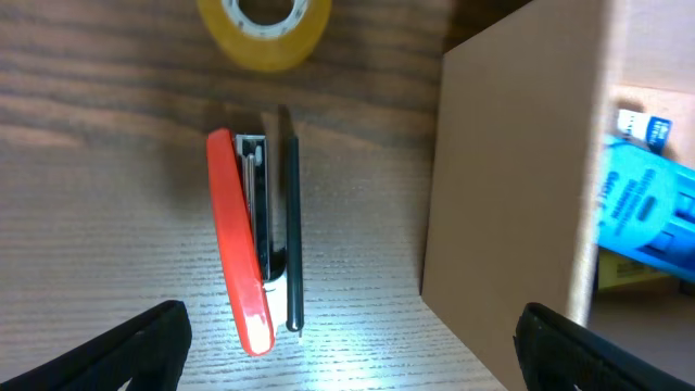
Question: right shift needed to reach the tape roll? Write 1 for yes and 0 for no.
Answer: 0

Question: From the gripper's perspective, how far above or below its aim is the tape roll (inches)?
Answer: I'd say 2.5 inches up.

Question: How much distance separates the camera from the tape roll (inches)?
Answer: Roughly 6.1 inches.

